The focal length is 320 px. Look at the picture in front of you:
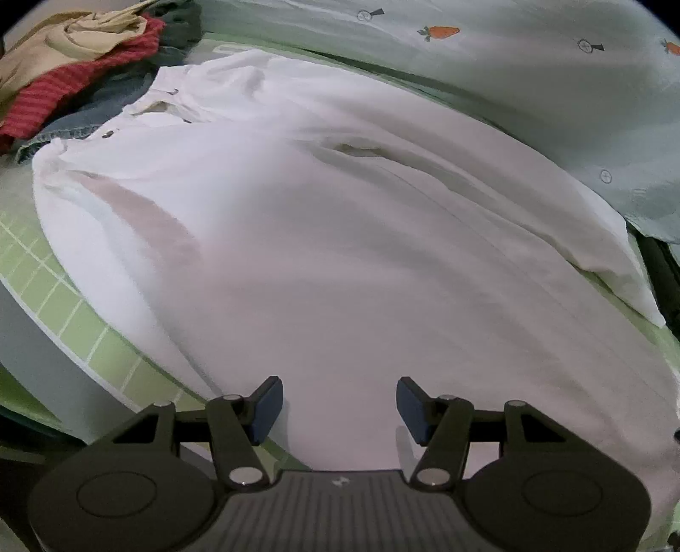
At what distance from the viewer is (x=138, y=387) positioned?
15.9 centimetres

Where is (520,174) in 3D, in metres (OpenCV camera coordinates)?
(0.266, -0.193, 0.382)

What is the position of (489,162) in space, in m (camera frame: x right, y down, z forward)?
(0.207, -0.199, 0.372)

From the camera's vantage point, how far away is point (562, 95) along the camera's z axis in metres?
0.374

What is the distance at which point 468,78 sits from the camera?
1.425 feet

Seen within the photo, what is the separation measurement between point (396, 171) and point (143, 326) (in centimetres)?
25.3

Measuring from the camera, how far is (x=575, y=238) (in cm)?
35.2

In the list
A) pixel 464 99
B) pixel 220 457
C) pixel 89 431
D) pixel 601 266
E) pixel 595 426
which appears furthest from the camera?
pixel 464 99

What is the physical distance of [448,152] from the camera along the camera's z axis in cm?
36.7

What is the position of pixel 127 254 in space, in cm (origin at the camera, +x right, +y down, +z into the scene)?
(-15.3, -3.6, 18.3)

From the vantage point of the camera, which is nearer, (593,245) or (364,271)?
(364,271)

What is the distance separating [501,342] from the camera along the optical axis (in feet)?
0.733

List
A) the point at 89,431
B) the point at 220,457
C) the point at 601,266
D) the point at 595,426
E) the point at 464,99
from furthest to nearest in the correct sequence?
the point at 464,99 → the point at 601,266 → the point at 595,426 → the point at 89,431 → the point at 220,457

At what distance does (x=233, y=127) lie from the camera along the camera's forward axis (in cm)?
28.4

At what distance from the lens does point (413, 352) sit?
0.206 metres

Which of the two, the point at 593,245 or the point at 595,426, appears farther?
the point at 593,245

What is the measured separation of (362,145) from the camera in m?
0.283

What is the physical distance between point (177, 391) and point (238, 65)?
46.7 cm

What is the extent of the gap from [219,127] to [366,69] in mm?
401

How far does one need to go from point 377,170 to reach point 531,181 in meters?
0.279

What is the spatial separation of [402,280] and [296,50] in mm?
596

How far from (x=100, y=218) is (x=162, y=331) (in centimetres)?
11.6

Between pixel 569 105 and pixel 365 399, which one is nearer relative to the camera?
pixel 365 399
